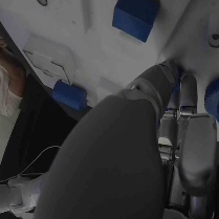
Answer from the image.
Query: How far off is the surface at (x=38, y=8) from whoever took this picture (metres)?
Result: 0.113 metres
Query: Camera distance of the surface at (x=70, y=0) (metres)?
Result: 0.094 metres
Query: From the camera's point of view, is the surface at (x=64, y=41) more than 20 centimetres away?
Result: no
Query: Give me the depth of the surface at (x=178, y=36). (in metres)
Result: 0.088 metres
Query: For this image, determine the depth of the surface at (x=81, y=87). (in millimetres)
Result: 256 millimetres
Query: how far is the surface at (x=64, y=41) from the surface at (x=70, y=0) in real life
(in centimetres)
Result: 6.7 centimetres
